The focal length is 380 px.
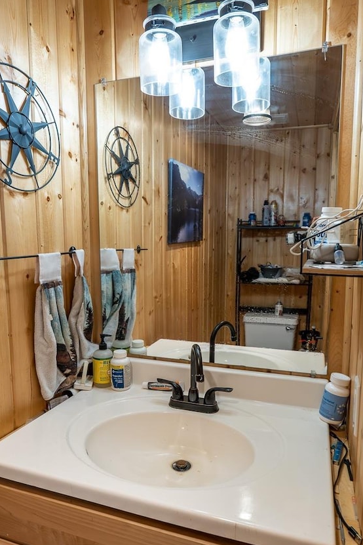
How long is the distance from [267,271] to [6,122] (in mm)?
917

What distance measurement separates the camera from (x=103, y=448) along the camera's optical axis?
1115 mm

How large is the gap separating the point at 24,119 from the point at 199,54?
618mm

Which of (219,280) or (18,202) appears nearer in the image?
(18,202)

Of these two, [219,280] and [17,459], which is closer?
[17,459]

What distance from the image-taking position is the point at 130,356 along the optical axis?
1484 millimetres

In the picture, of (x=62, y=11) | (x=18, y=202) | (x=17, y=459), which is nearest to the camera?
(x=17, y=459)

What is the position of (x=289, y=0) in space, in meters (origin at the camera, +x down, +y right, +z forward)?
(-0.83, 0.33, 1.22)

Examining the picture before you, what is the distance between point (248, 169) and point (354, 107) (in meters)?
0.35

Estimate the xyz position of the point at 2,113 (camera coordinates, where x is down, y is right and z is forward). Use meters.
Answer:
(-0.44, -0.50, 1.09)

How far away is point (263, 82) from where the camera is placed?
4.11ft

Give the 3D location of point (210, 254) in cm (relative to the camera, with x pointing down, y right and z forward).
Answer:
(-6, 10, 140)

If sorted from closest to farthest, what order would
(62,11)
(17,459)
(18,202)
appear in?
1. (17,459)
2. (18,202)
3. (62,11)

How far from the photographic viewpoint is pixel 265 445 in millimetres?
1000

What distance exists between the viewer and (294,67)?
4.01 feet

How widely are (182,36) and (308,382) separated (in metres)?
1.23

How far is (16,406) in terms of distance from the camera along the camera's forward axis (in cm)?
116

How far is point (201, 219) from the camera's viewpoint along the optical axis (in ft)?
4.70

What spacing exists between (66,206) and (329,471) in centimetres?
115

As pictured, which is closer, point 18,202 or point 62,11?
point 18,202

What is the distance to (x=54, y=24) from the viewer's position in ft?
4.35

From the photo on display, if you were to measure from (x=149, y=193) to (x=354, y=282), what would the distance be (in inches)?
31.2

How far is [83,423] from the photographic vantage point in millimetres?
1132
